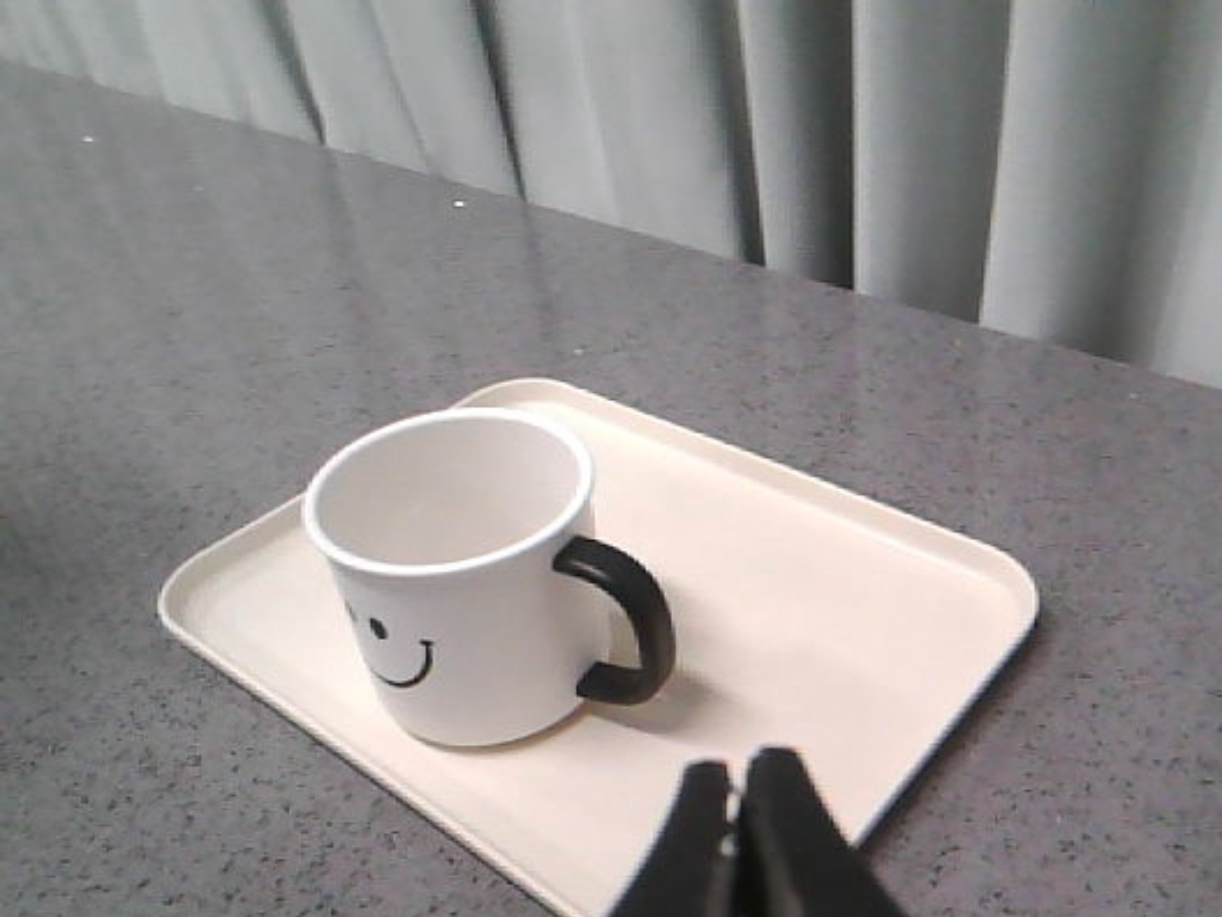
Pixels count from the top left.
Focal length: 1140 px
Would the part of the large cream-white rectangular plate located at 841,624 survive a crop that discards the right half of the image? No.
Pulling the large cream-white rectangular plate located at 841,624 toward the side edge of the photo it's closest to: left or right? Right.
